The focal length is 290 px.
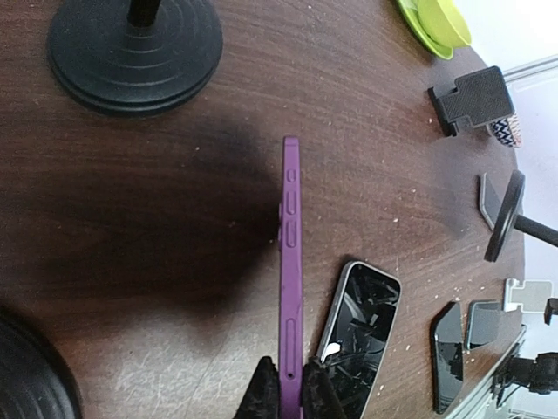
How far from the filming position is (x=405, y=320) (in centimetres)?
26.2

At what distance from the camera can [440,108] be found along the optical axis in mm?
328

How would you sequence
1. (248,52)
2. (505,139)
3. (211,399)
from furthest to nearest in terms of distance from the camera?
1. (505,139)
2. (248,52)
3. (211,399)

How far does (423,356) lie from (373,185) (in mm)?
201

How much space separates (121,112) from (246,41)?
4.28 inches

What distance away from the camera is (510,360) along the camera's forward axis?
0.472 meters

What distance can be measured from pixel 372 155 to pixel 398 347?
184 millimetres

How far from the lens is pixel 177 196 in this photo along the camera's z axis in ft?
0.512

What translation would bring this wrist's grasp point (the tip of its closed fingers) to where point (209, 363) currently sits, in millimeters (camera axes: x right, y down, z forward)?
(-47, 33, 63)

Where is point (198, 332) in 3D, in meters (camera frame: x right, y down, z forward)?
(-0.051, 0.065, 0.155)

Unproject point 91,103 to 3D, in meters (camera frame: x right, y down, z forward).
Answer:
(-0.103, -0.060, 0.123)

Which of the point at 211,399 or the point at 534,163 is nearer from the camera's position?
the point at 211,399

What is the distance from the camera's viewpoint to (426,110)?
1.056ft

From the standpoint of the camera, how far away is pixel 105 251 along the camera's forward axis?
13.2 cm

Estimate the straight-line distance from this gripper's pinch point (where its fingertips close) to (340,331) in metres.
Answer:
0.119

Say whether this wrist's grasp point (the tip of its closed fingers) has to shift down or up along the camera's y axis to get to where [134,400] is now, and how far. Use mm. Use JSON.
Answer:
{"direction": "down", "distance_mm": 50}

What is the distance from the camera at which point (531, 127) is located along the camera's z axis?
1.984ft

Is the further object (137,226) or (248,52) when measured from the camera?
(248,52)

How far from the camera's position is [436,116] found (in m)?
0.336

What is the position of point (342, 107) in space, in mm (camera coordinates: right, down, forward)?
(47, -94, 235)

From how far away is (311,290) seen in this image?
0.661 feet

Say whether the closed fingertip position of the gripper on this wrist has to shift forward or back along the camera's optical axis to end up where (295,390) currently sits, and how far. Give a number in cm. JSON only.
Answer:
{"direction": "back", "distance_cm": 1.8}

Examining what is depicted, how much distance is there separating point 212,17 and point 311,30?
0.105 meters

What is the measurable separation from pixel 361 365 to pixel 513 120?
1.907 feet

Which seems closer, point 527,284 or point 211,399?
point 211,399

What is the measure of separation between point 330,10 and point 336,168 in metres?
0.173

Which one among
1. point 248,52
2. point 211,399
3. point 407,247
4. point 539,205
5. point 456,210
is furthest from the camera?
point 539,205
